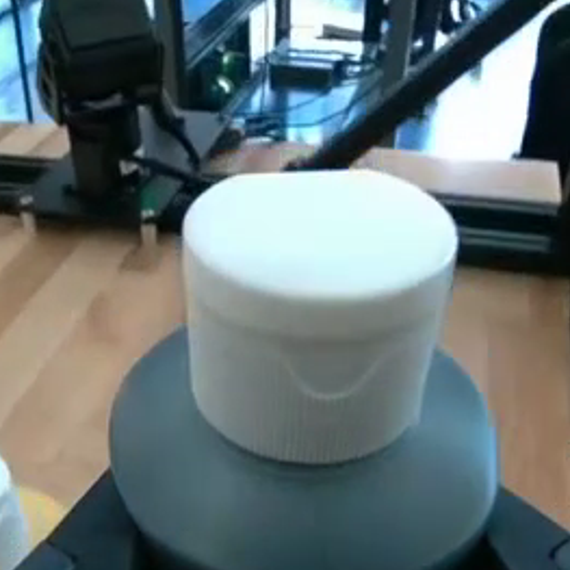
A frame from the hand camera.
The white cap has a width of 2.6 centimetres.
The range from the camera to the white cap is 6.3 centimetres.
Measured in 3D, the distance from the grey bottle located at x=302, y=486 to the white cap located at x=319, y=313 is 2.1 centimetres.
